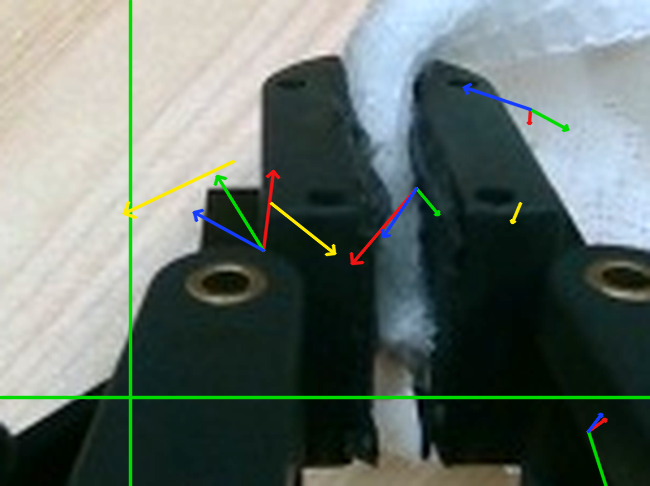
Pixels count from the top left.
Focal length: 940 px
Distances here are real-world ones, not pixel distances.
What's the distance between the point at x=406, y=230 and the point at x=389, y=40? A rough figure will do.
Approximately 1 inch
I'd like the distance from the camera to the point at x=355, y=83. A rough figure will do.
Approximately 5 inches
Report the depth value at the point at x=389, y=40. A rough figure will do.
Approximately 5 inches
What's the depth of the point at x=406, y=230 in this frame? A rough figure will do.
Approximately 4 inches
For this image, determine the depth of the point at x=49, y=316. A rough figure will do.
Approximately 6 inches
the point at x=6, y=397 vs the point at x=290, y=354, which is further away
The point at x=6, y=397
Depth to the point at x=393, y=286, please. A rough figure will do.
Approximately 4 inches
